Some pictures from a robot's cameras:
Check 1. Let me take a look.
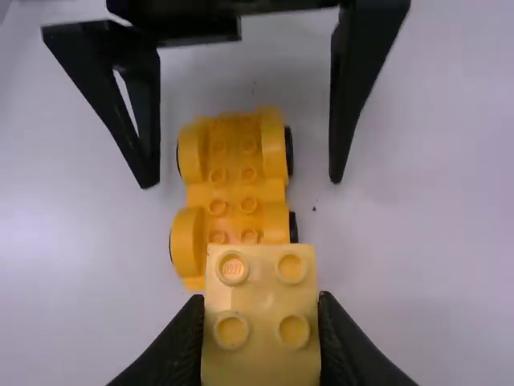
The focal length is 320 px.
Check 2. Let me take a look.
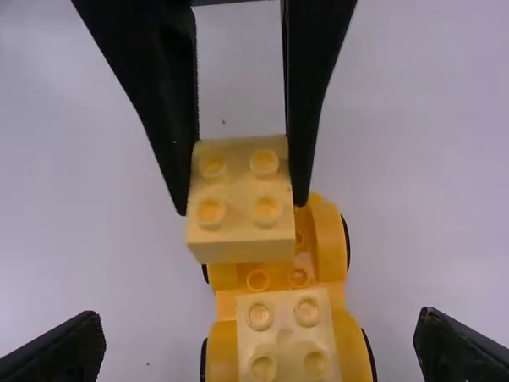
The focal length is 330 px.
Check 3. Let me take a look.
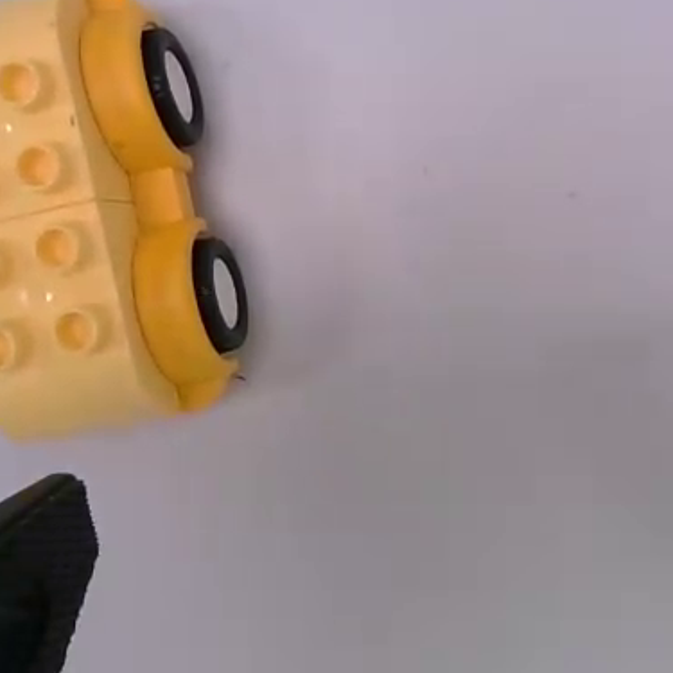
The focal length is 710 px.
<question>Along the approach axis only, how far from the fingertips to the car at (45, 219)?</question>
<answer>About 5 centimeters.</answer>
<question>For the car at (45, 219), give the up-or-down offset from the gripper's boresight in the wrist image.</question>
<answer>Up by 2 centimeters.</answer>
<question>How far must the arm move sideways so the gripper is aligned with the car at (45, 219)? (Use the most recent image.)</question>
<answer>Left by 7 centimeters.</answer>
